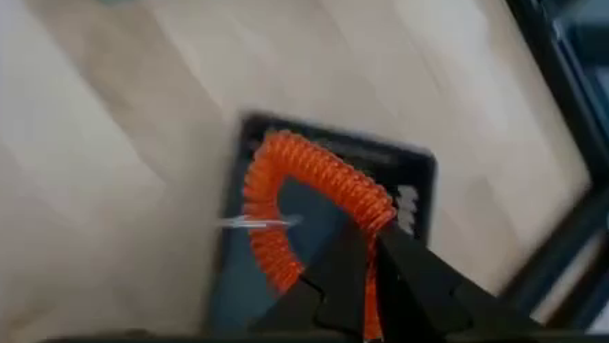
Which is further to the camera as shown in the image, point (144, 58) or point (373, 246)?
point (144, 58)

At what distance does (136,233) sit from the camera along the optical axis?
23.2cm

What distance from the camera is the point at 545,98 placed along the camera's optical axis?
35.7 cm

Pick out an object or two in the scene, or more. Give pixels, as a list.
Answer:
- orange coiled spiral ring [303, 202]
- black mesh tray [408, 183]

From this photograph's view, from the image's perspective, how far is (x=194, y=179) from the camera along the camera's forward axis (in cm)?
24.4

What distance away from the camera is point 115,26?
0.755 ft

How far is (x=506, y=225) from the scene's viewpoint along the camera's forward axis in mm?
336

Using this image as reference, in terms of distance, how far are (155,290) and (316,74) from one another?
0.500ft

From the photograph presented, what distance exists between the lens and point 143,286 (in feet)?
0.76

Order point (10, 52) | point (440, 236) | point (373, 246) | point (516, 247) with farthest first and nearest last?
point (516, 247) > point (440, 236) > point (10, 52) > point (373, 246)

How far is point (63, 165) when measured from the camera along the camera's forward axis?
8.65 inches

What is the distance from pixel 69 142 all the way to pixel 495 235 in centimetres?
28.9

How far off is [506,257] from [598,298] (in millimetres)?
96

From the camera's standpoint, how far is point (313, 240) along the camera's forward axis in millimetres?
265

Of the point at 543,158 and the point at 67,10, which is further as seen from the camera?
the point at 543,158

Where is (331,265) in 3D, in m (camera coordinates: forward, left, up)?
(0.079, -0.005, -0.017)

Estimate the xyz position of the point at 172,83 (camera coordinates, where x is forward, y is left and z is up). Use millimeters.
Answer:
(241, 70, 47)

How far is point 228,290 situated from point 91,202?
0.08 metres
